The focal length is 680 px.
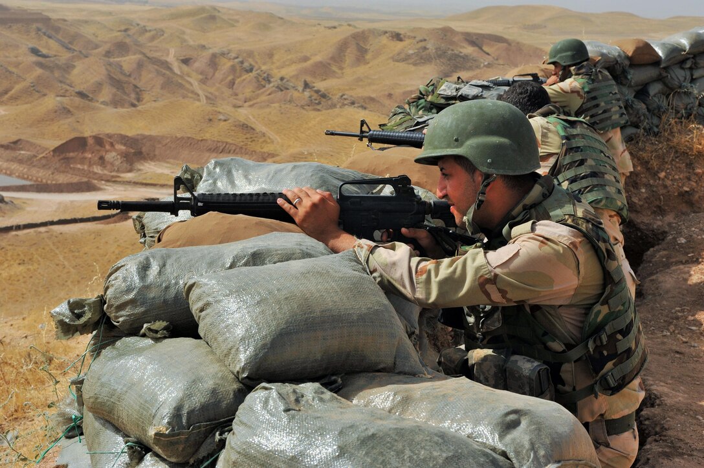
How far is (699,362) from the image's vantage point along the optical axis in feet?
16.8

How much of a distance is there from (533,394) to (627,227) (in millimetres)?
5701

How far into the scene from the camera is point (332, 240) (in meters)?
2.62

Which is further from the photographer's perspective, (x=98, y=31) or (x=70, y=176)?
(x=98, y=31)

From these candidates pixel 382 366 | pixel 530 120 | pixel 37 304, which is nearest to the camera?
pixel 382 366

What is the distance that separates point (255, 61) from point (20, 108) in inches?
574

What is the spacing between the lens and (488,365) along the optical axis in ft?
7.68

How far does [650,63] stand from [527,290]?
7201 millimetres

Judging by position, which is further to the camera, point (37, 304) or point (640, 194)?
point (37, 304)

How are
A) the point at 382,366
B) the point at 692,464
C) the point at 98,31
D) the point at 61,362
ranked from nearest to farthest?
the point at 382,366 → the point at 692,464 → the point at 61,362 → the point at 98,31

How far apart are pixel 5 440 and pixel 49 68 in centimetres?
3126

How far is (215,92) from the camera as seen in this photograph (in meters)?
32.1

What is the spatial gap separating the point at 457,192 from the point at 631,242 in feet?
18.5

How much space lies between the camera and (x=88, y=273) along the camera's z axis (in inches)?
521

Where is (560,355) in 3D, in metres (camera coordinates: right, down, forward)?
(0.71, 0.42, 2.33)

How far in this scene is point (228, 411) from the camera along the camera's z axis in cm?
188

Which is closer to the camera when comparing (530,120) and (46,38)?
(530,120)

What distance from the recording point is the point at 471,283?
6.89 feet

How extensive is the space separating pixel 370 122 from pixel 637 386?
58.6ft

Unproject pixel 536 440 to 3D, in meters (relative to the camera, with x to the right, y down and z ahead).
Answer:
(0.43, 0.48, 1.59)

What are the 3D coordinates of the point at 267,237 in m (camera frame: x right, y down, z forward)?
(-0.33, 0.01, 2.65)

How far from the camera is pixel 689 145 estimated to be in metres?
7.52

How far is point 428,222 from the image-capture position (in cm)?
278
